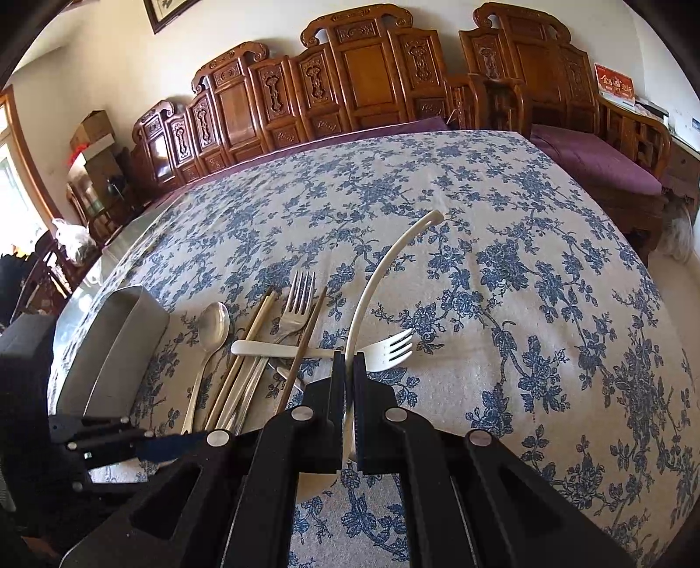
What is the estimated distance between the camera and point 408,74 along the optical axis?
0.85 meters

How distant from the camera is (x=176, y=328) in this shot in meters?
0.27

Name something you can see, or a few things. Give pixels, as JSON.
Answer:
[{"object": "white ladle", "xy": [372, 285]}]

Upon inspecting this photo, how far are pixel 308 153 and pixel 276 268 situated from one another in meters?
0.42

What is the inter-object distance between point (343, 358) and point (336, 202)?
0.954 feet

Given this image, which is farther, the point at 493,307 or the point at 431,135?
the point at 431,135

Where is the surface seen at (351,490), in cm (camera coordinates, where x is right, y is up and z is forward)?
(0.2, -11.5, 12.9)

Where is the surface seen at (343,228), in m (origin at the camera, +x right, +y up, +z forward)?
(-0.006, 0.078, 0.310)

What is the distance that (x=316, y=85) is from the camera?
3.152 ft

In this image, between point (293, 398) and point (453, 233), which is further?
point (453, 233)

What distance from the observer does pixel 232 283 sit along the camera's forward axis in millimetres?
293

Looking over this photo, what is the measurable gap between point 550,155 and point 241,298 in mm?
826

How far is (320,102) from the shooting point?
1.01 meters

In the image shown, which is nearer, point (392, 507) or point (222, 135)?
point (392, 507)

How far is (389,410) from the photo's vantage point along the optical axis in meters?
0.08

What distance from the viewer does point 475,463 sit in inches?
2.18

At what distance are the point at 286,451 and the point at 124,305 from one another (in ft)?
1.25

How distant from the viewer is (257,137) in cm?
116.2
